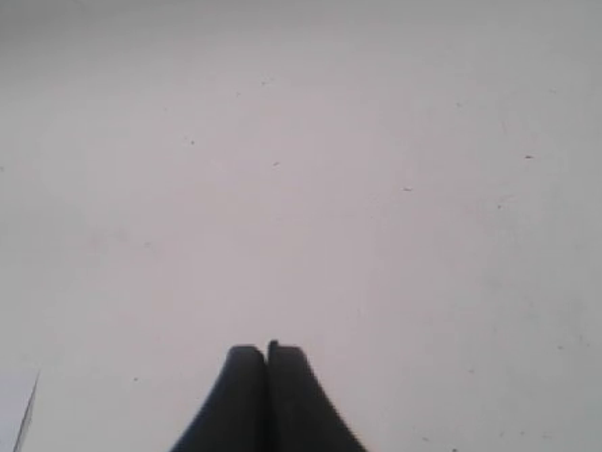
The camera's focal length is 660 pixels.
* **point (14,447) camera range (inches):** 9.9
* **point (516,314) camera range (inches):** 11.5
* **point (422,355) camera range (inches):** 10.9
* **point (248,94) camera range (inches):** 16.8
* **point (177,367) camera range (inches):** 10.8
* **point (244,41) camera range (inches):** 18.8
